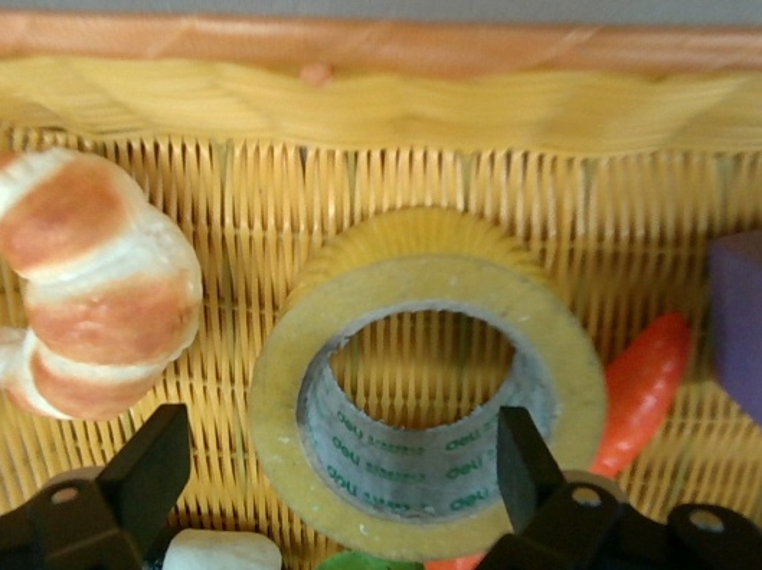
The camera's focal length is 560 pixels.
Prompt: How far away from the viewer does the tape located at (431, 284) sit? Don't use digits.
Response: Sixteen centimetres

Prompt: Tell me how far it is between the croissant located at (94, 275) and the tape located at (431, 284). Don't use digits.
Response: Ten centimetres

Prompt: How far is the croissant located at (94, 275) from where the picture was taken? Don't use digits.
Response: Seventeen centimetres

Prompt: How long is the croissant located at (94, 275), measured along its longest visible side? Don't use digits.
Response: Nine centimetres

